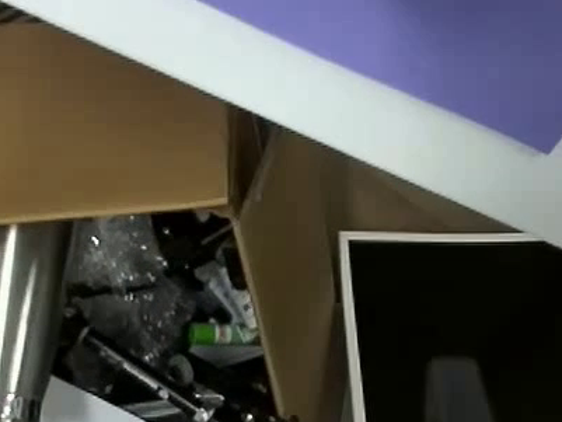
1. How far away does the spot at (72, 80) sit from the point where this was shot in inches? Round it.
about 40 in
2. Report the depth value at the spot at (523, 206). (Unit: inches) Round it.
about 22 in
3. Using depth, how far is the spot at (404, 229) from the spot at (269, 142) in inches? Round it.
about 19 in
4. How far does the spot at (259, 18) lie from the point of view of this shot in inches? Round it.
about 20 in
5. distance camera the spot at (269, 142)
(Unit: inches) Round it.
about 40 in
